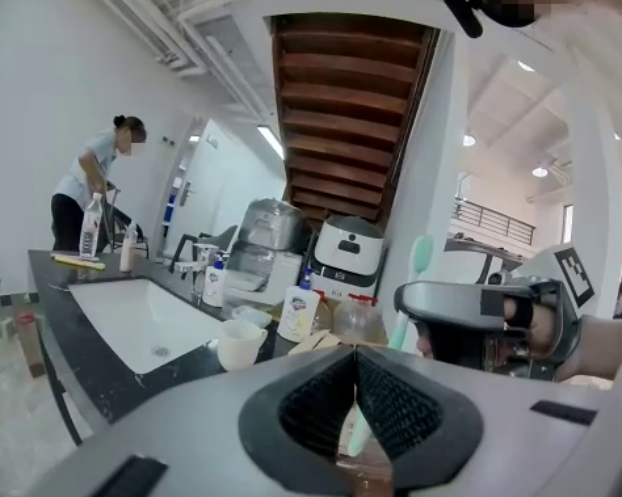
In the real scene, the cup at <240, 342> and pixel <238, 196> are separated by 12 feet, point to point.
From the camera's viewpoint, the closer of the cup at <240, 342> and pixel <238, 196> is the cup at <240, 342>.
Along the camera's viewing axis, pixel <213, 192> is 10 feet out.
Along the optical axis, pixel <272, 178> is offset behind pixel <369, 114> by 9 feet.
